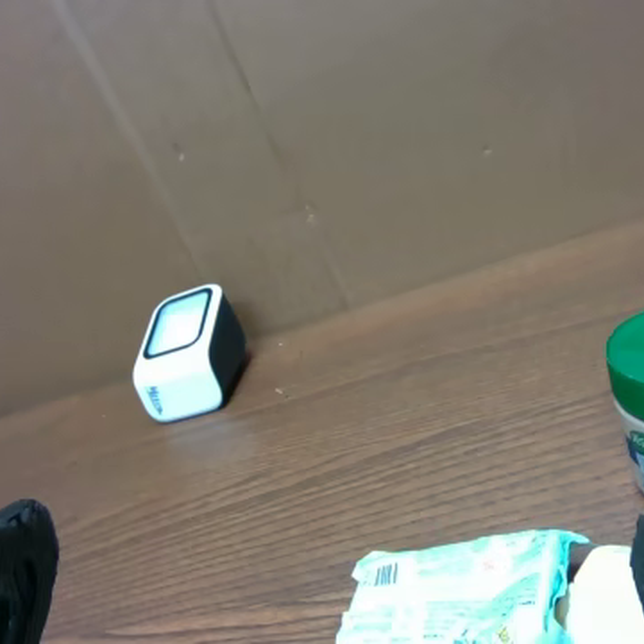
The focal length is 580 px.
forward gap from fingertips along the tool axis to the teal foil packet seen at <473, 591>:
0.11 m
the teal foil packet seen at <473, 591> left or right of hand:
right
